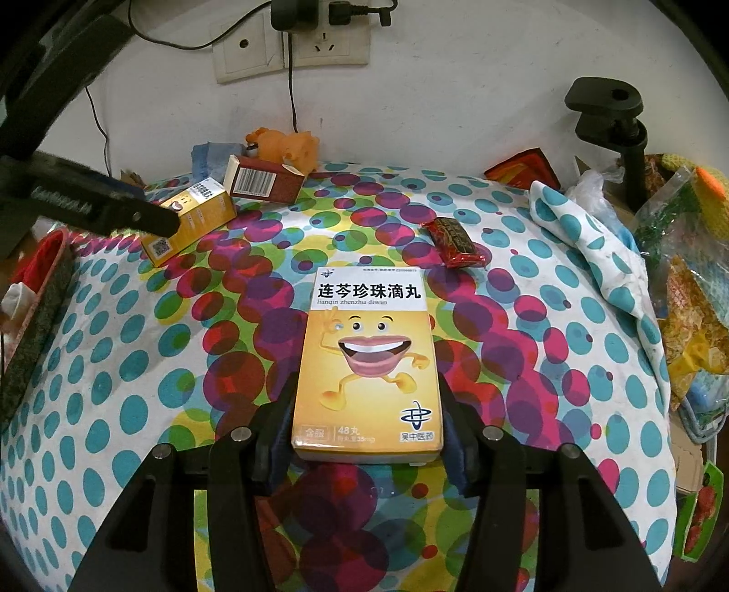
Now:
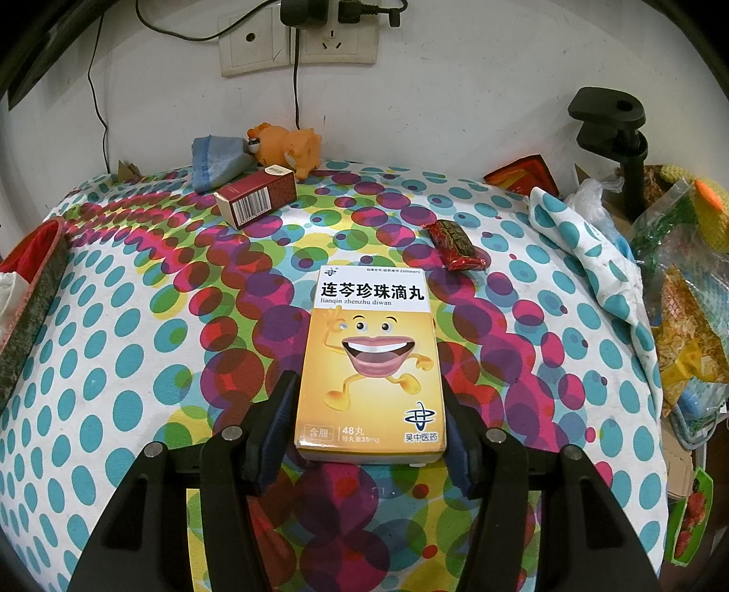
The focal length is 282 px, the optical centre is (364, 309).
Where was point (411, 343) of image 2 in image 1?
[407, 342]
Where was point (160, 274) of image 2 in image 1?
[163, 280]
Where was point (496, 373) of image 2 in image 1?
[497, 370]
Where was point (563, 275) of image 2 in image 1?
[566, 269]
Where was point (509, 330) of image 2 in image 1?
[511, 327]
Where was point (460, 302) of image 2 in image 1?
[460, 300]
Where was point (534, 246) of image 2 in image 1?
[535, 240]
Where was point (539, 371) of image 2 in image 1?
[541, 367]
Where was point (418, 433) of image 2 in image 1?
[414, 432]
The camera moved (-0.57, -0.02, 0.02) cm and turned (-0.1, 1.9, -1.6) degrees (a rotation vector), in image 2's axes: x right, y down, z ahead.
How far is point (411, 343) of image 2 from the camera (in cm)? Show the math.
Same point in image 1: (407, 342)
Lens distortion: small
With the camera's turn undone = (407, 342) rotated by (0.1, -1.9, 1.6) degrees = (397, 342)
Disparity in x = 397 − 411 = -14 px
Pixels from centre = 397 − 364 = 33 px
Depth = (focal length × move right − pixels from centre × move ahead) ÷ disparity = (282 × (-0.57) − 33 × 0.02) ÷ (-14) = (-160.74 − 0.66) ÷ (-14) = -161.4 ÷ (-14) = 11.5 cm
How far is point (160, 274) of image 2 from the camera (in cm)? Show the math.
Same point in image 1: (163, 280)
Lens distortion: too large to triangulate
Estimated depth ≈ 17.0 cm
